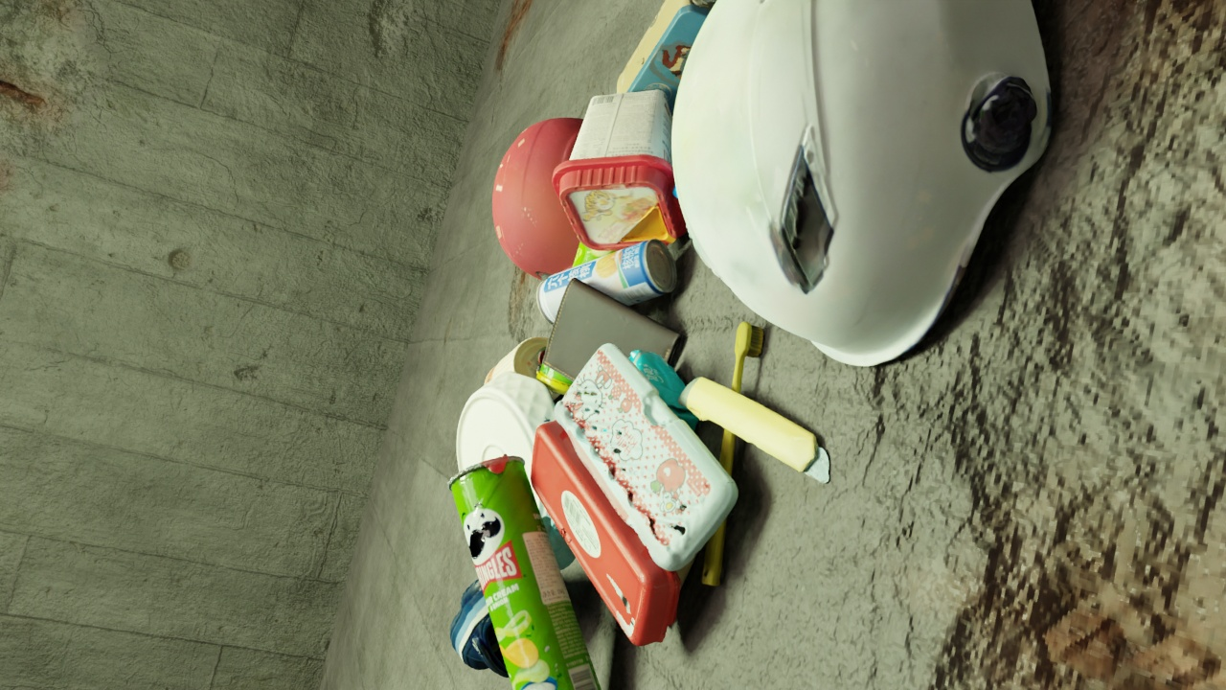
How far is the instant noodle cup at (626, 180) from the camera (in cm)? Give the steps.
Edges: (618, 94), (618, 249)
Real span ≈ 14.8 cm
Apparent span = 249 - 94 = 155 px
Focal length ≈ 880 px
Depth = focal length × real span / apparent span = 880 × 14.8 / 155 = 84.0 cm
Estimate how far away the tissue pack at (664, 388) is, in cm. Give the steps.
Edges: (597, 373), (698, 419)
Real span ≈ 9.6 cm
Apparent span = √((698 - 597)² + (419 - 373)²) = 111 px
Depth = focal length × real span / apparent span = 880 × 9.6 / 111 = 76.1 cm
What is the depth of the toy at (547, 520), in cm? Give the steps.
Edges: (545, 416), (575, 581)
Real span ≈ 16.0 cm
Apparent span = √((575 - 545)² + (581 - 416)²) = 168 px
Depth = focal length × real span / apparent span = 880 × 16.0 / 168 = 83.8 cm
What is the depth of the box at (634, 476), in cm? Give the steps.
Edges: (602, 345), (645, 644)
Real span ≈ 23.1 cm
Apparent span = √((645 - 602)² + (644 - 345)²) = 302 px
Depth = focal length × real span / apparent span = 880 × 23.1 / 302 = 67.3 cm
